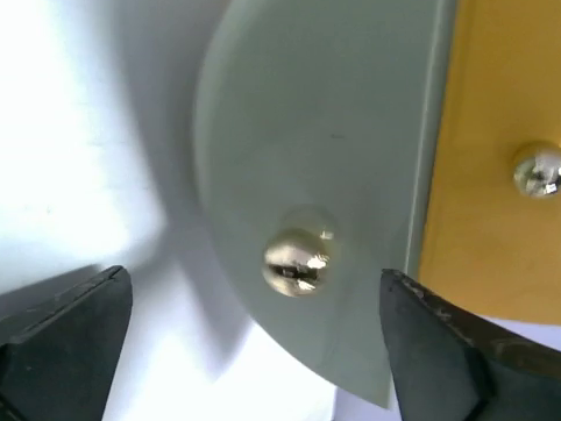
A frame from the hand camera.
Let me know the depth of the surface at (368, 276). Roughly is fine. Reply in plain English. Depth: 16 centimetres.
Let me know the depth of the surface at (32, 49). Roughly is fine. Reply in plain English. Depth: 11 centimetres.
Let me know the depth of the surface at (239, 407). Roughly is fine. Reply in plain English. Depth: 28 centimetres.
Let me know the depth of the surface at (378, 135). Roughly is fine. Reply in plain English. Depth: 13 centimetres.
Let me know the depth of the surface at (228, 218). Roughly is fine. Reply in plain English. Depth: 16 centimetres.
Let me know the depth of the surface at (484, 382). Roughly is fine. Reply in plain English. Depth: 7 centimetres.
